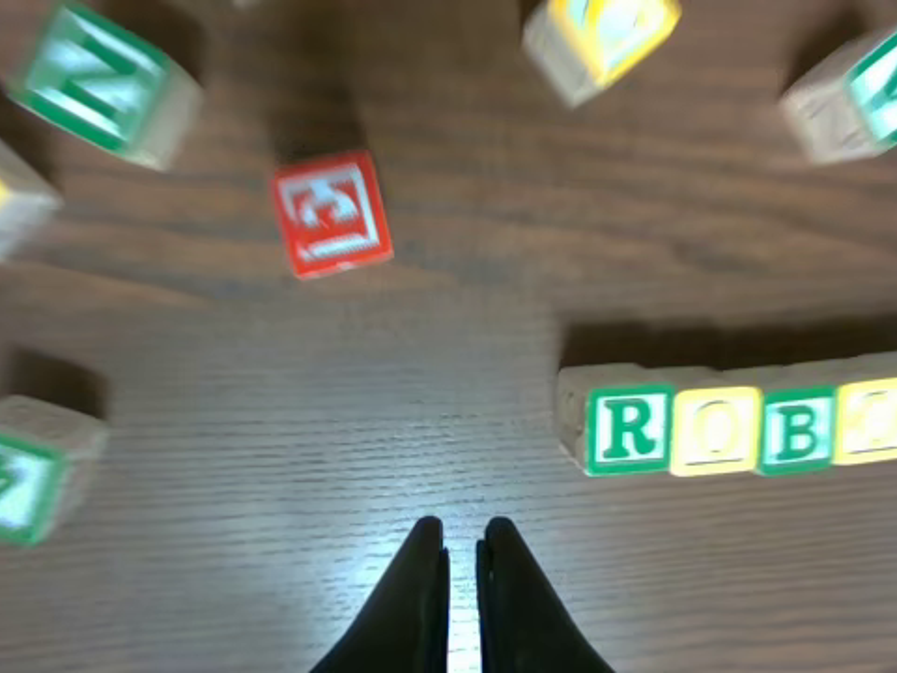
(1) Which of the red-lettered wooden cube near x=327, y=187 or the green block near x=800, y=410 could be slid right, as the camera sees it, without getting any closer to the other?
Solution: the green block
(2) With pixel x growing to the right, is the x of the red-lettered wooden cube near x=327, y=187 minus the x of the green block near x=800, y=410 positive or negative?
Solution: negative
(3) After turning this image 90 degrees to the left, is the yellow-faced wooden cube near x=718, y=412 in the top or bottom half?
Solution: top
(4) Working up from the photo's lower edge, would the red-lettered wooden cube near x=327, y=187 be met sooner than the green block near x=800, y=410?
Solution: no
